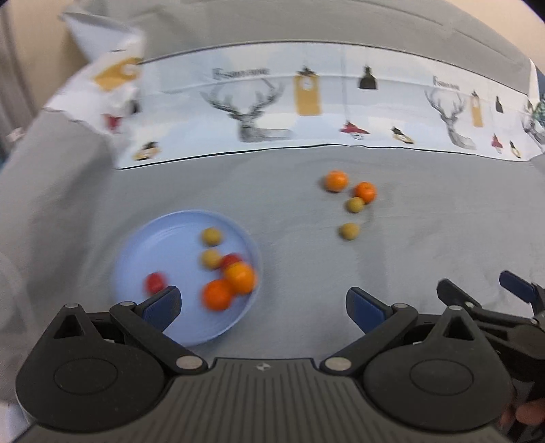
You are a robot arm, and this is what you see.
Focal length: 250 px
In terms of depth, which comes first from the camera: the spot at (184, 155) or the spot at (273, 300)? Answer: the spot at (273, 300)
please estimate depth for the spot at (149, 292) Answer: ~0.287 metres
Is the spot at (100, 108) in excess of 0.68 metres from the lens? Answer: no
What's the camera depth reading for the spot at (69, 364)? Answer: ~0.046 metres
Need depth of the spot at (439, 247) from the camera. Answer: ~0.349 metres
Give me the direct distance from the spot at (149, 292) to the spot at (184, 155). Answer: ~0.300 metres
